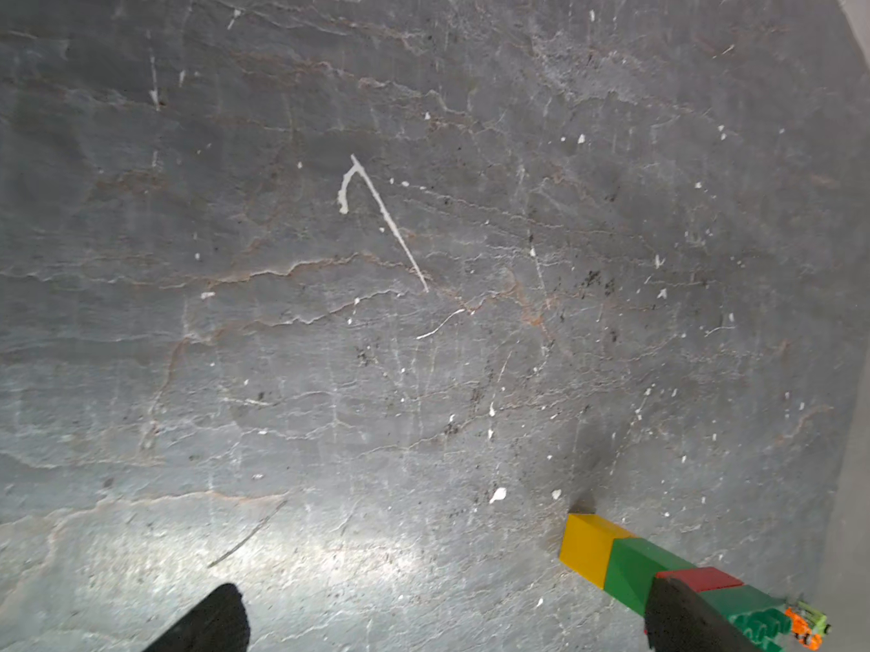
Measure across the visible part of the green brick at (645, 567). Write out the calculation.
True size ≈ 3.8 cm
Endpoints: (626, 605), (657, 546)
Size in the image = √((657 − 626)² + (605 − 546)²) = 67 px
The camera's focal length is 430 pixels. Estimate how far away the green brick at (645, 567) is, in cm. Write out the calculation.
Distance from the camera = focal length × true size ÷ size in the image = 430 × 3.8 ÷ 67 = 24.4 cm
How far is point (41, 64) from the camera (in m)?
0.143
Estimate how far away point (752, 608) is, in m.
0.220
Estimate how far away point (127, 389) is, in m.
0.165
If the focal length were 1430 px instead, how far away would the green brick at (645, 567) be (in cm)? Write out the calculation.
Distance from the camera = focal length × true size ÷ size in the image = 1430 × 3.8 ÷ 67 = 81.1 cm
